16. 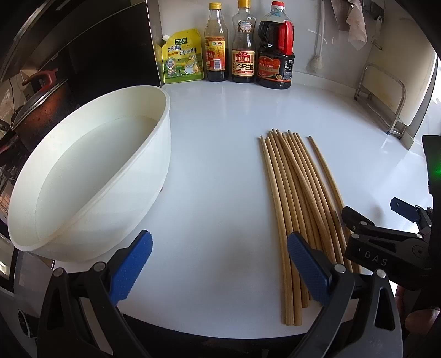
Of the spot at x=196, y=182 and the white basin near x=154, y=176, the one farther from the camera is the spot at x=196, y=182.
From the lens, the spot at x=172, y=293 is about 0.121 m away.
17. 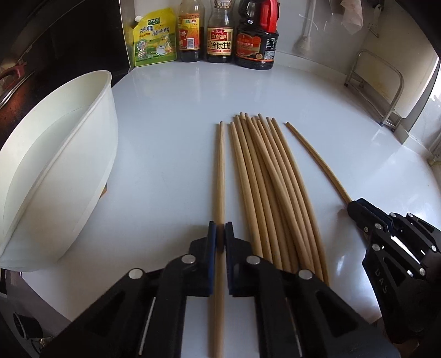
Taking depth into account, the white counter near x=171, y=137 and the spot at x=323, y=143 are 0.196 m apart.
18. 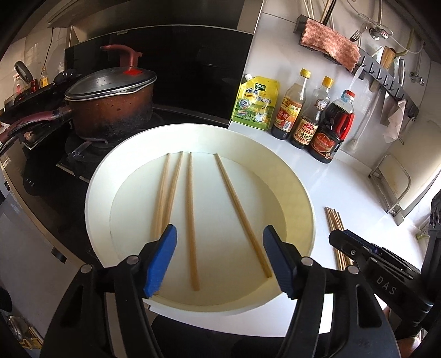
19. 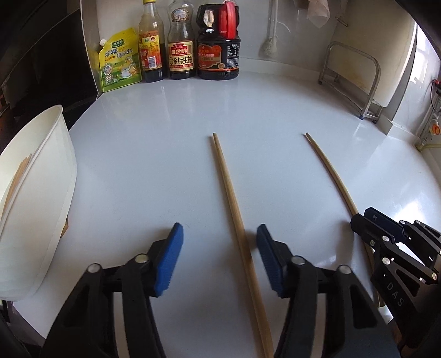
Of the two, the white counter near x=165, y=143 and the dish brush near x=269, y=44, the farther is the dish brush.
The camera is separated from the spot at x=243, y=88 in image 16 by 0.376 m.
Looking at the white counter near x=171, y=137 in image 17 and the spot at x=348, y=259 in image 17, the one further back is the white counter near x=171, y=137 in image 17.
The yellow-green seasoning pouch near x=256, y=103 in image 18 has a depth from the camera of 0.494 m.
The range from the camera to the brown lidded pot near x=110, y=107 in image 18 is 0.206 m.
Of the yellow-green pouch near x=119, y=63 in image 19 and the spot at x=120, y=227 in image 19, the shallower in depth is the spot at x=120, y=227 in image 19.
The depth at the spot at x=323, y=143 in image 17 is 0.192 m.
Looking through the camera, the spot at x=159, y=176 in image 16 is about 0.159 m away.
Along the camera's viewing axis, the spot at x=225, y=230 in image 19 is 0.130 m out.
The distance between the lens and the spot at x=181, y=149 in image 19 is 0.185 m.
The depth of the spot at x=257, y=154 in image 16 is 0.221 m.
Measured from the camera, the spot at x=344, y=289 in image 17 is 0.098 m away.
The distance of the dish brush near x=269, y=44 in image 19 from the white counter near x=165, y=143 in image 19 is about 0.409 m.
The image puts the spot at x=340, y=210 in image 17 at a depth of 0.140 m.
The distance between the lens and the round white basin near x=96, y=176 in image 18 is 0.166 m.
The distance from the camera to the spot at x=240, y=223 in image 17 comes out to 0.132 m.
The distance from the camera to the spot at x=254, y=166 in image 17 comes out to 0.158 m.
